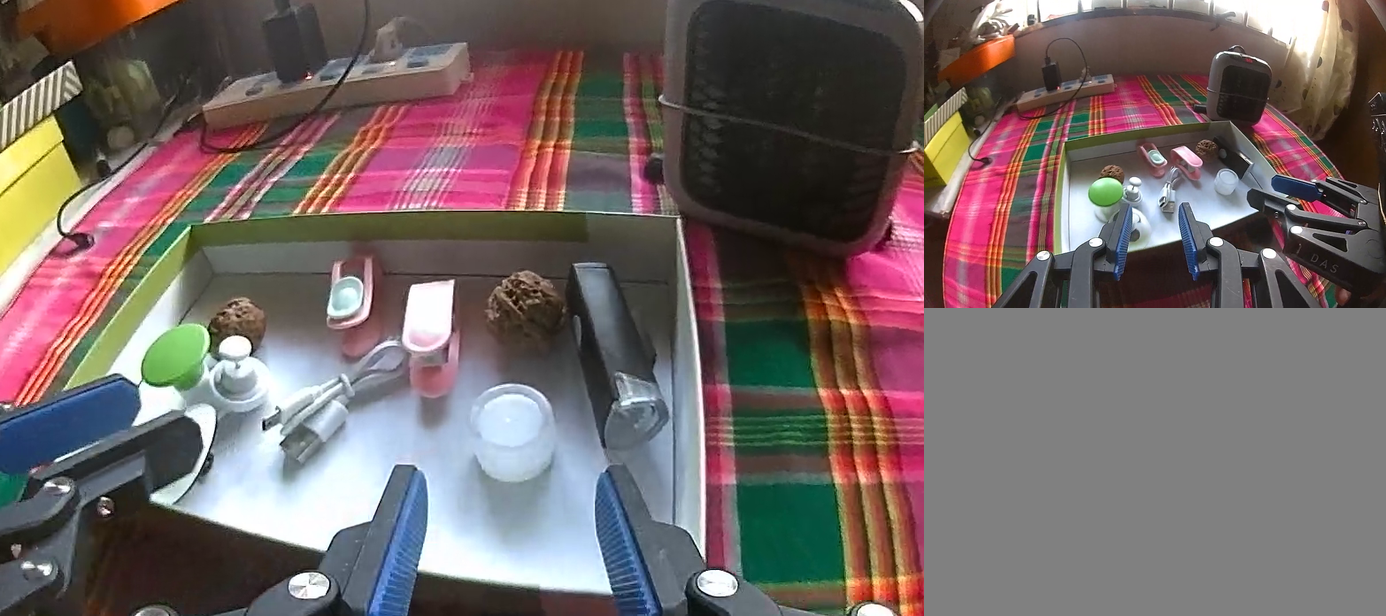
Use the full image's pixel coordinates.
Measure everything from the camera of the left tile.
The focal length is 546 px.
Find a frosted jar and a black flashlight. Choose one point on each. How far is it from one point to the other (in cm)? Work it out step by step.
Frosted jar: at (514, 431), depth: about 16.7 cm
Black flashlight: at (610, 351), depth: about 17.0 cm
Gap across the image: about 3.9 cm
Depth gap = 17.0 - 16.7 = 0.3 cm
Total distance = sqrt(gap across the image^2 + depth gap^2) = sqrt(3.9^2 + 0.3^2) = 3.9 cm
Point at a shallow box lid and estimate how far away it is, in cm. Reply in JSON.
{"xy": [691, 369], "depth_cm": 16.1}
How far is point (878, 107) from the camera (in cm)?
16.4
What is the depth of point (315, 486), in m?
0.178
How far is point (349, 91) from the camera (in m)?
0.409
